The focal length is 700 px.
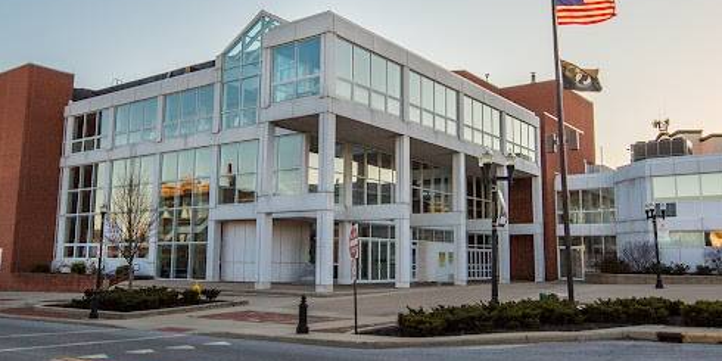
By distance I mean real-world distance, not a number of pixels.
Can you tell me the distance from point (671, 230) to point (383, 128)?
20.1m

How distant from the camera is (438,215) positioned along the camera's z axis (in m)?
37.7

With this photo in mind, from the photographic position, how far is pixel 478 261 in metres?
46.3

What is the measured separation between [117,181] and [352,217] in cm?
1815

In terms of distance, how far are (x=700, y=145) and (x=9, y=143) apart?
59.1 meters

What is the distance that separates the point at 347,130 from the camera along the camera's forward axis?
3412 cm

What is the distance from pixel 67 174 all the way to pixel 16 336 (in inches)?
1282

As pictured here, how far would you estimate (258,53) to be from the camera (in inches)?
1501

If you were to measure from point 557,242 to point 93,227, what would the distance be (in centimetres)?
3093

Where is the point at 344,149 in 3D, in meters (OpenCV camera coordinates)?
(-0.90, -1.67, 37.14)

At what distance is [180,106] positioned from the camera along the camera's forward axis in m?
42.3

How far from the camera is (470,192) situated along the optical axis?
46794mm

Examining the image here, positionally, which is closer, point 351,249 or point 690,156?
point 351,249

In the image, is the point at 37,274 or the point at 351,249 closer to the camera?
the point at 351,249

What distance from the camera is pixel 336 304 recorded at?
1007 inches

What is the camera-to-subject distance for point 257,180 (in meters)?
37.0

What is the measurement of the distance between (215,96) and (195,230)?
25.3ft

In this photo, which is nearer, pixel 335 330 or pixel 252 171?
pixel 335 330

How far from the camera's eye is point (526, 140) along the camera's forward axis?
48066mm

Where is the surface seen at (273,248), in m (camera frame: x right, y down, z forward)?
(-4.48, 3.45, 35.98)

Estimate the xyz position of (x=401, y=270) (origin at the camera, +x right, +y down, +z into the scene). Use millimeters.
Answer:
(1946, 4278, 33583)

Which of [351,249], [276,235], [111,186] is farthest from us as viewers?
[111,186]

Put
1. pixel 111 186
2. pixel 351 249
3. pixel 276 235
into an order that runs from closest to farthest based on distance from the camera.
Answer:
pixel 351 249, pixel 276 235, pixel 111 186
